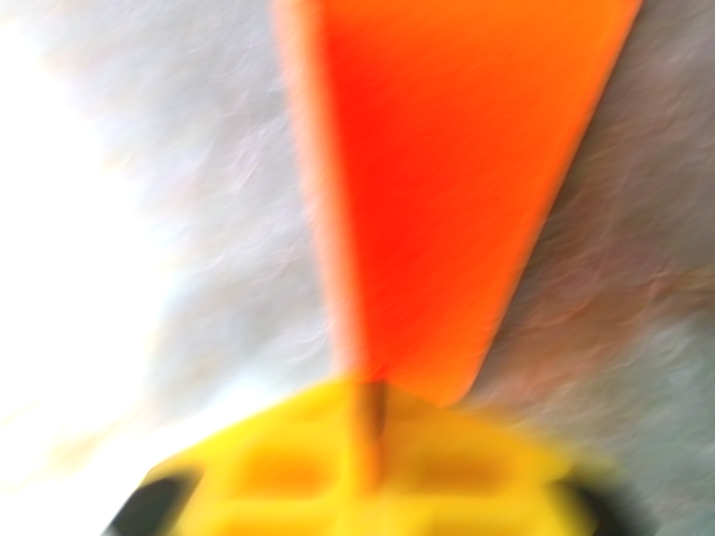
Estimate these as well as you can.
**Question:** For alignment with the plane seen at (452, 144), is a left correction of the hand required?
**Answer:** no

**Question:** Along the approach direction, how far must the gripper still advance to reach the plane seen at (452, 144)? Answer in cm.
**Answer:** 2.3

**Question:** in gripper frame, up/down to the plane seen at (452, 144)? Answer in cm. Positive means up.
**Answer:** 3.5

